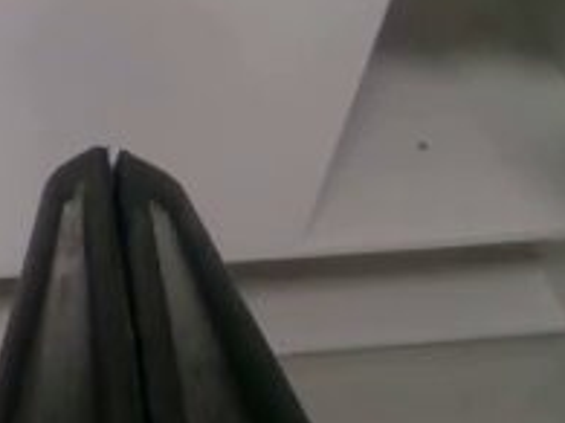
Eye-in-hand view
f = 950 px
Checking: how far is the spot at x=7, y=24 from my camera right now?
357 millimetres

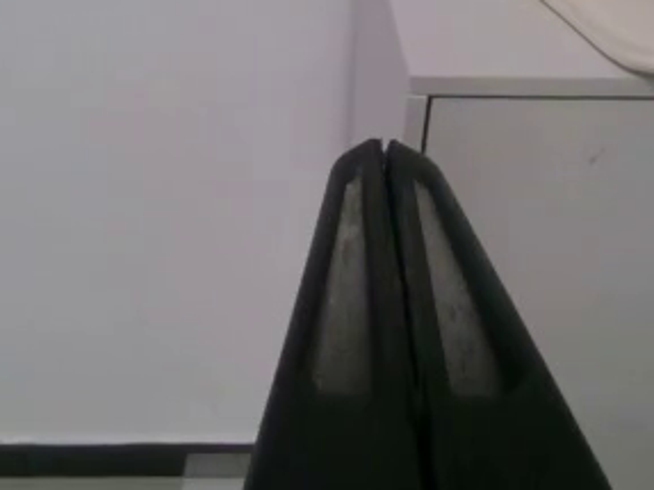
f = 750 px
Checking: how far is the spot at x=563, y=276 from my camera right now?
345 millimetres

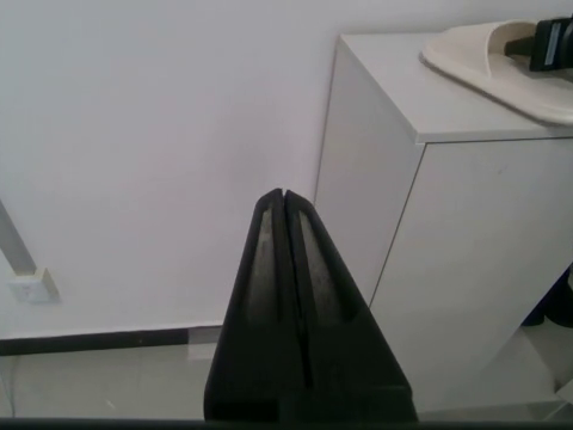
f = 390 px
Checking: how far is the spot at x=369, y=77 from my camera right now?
362 millimetres

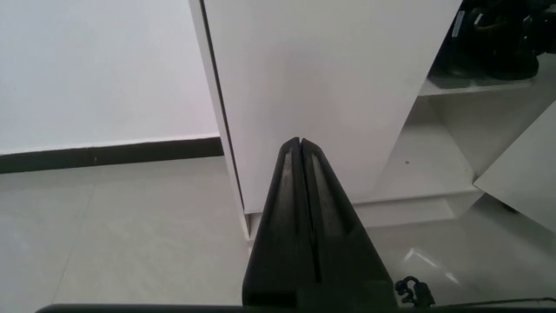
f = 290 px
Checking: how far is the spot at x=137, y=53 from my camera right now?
458 millimetres

